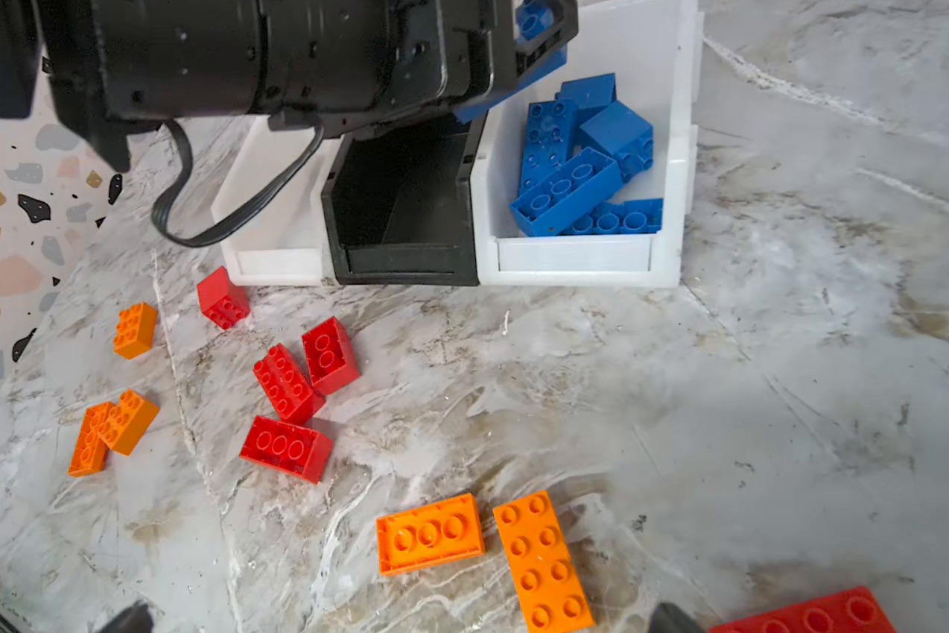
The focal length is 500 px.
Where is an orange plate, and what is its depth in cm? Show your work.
Pixel: (428, 535)
Edge pixels: (378, 546), (479, 523)
Size in pixels = sqrt((479 - 378)**2 + (546 - 523)**2) = 104 px
True size ~ 6.5 cm
Depth = focal length * true size / size in pixels = 500 * 6.5 / 104 = 31.2 cm
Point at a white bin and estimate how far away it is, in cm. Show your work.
Pixel: (642, 32)
Edge pixels: (577, 284), (591, 5)
Size in pixels = sqrt((591 - 577)**2 + (284 - 5)**2) = 279 px
True size ~ 18.6 cm
Depth = focal length * true size / size in pixels = 500 * 18.6 / 279 = 33.3 cm
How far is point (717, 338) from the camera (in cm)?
28.9
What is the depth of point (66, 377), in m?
0.566
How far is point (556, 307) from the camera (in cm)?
34.2
